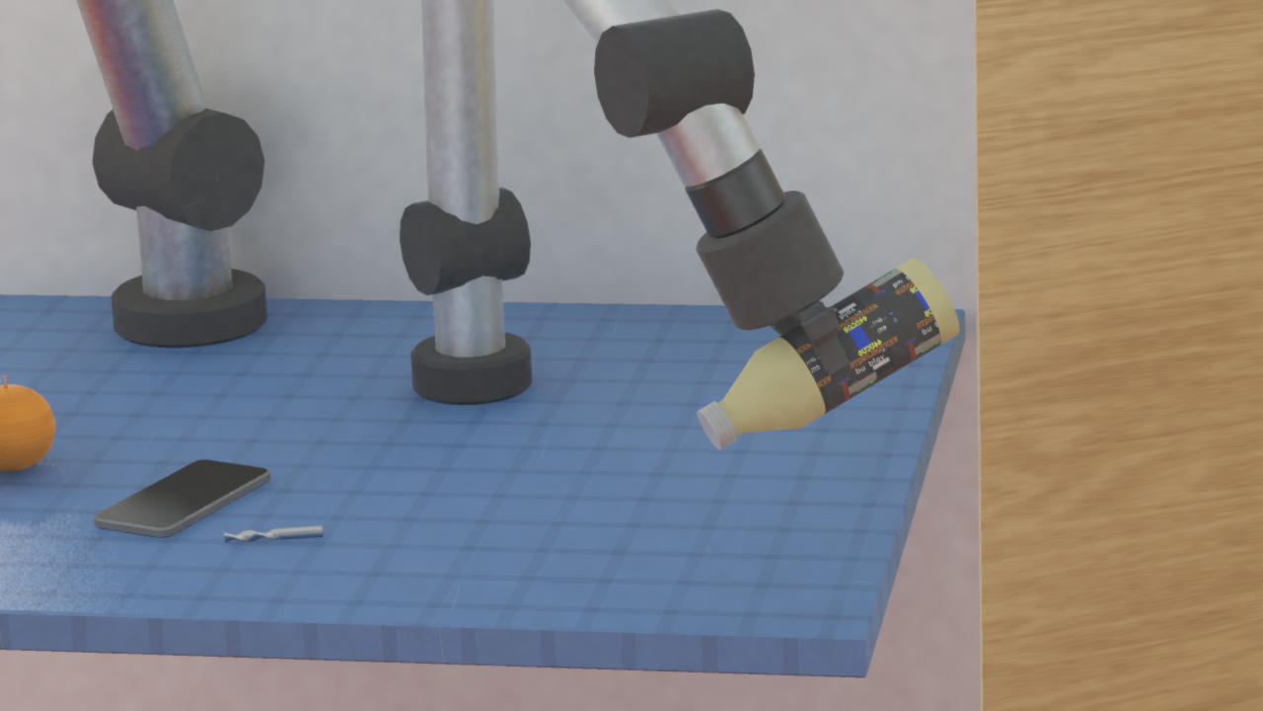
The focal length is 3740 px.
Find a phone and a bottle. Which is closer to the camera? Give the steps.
Phone: at (182, 499), depth ≈ 277.1 cm
Bottle: at (867, 341), depth ≈ 250.0 cm
Comparison: 250.0 < 277.1
Closer: bottle
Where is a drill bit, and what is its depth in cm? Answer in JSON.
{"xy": [277, 533], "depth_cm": 270.2}
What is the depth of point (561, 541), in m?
2.679
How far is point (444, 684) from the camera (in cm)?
337.3
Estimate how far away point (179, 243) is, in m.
3.155
